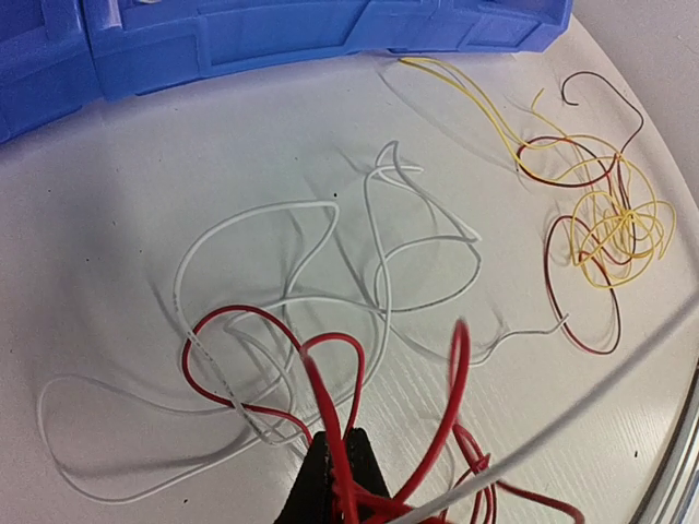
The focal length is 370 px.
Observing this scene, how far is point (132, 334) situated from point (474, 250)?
0.518ft

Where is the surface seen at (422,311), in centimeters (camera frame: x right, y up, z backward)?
(3.6, -2.4, -15.8)

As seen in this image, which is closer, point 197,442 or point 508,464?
point 197,442

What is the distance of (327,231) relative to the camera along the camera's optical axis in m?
0.156

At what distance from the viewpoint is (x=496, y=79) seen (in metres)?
0.241

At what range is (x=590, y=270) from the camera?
0.209 m

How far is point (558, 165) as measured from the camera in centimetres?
23.2

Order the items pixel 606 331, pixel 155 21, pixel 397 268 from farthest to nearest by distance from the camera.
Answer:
pixel 606 331 > pixel 397 268 > pixel 155 21

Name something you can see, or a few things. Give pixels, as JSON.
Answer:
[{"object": "red cable", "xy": [459, 361]}]

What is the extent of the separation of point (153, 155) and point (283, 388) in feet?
0.356

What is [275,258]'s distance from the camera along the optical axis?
0.145m

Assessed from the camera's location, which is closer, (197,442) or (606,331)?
(197,442)

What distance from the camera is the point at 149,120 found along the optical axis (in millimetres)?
144

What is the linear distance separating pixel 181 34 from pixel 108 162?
62mm

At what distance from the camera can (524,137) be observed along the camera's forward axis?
22.7 centimetres

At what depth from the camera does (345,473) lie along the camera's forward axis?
7.1cm

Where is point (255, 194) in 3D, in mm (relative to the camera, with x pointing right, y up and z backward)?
(-35, 25, -150)

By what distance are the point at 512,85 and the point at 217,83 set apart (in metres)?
0.216
